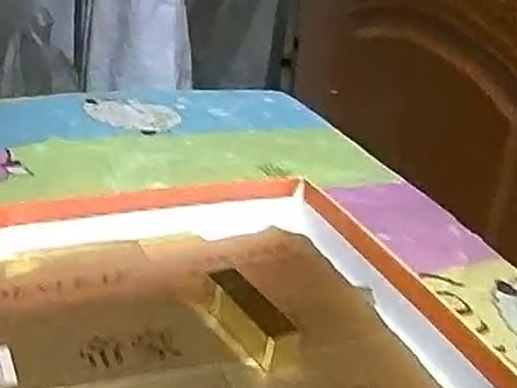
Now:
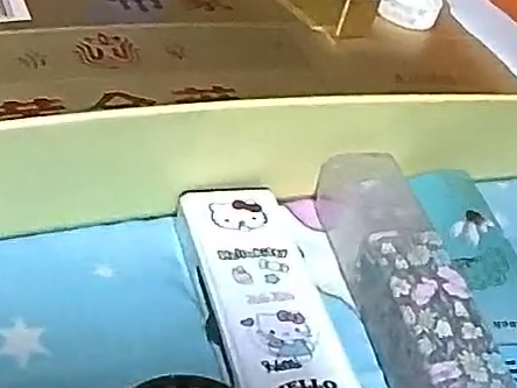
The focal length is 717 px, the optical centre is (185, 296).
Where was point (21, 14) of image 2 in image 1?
[9, 376]
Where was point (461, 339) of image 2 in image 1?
out of view
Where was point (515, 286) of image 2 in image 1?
out of view
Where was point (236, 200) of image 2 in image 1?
out of view
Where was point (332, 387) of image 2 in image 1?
out of view
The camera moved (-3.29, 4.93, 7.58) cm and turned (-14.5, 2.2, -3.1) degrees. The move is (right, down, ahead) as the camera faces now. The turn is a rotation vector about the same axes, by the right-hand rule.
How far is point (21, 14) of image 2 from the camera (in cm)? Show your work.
Same point in image 1: (9, 376)
Lens distortion: too large to triangulate
Estimated depth ≈ 23.1 cm
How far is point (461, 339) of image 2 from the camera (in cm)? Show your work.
Same point in image 1: out of view, so can't triangulate
Estimated depth ≈ 14.2 cm
